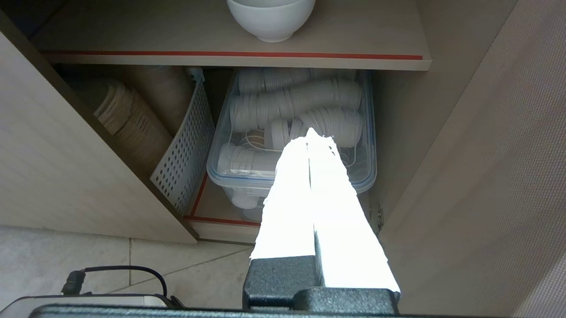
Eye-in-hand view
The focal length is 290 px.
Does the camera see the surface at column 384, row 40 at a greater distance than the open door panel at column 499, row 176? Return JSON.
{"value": true}

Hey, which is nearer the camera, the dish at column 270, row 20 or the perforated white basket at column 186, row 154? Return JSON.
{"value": "dish"}

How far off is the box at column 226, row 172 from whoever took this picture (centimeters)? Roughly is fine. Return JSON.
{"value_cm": 51}

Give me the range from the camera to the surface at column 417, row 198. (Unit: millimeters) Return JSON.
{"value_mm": 381}

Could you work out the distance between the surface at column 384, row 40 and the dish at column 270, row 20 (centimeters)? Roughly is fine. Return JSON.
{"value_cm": 16}

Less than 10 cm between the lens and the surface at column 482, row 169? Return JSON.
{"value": false}

